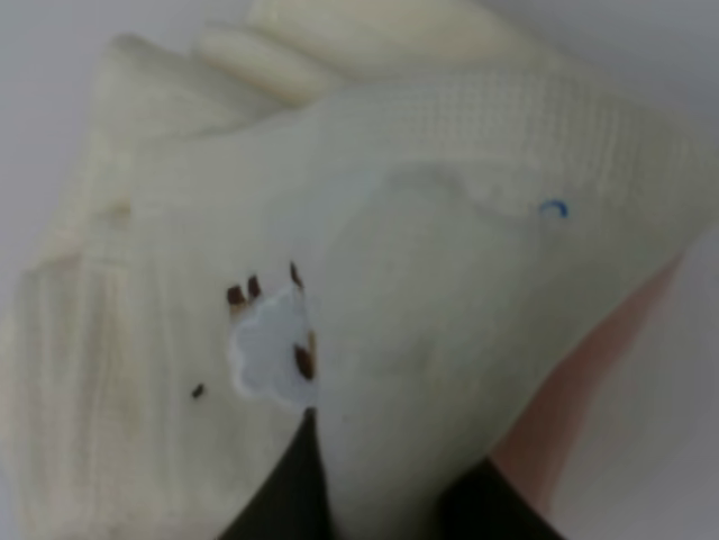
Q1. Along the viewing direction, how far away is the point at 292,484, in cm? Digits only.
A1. 9.1

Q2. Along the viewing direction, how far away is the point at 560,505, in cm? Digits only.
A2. 20.0

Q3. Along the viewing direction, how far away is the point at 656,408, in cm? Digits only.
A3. 19.5

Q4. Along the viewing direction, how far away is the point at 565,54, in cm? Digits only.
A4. 19.3

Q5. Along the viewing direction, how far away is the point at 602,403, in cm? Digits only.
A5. 19.7

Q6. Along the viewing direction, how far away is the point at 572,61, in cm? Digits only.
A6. 19.2

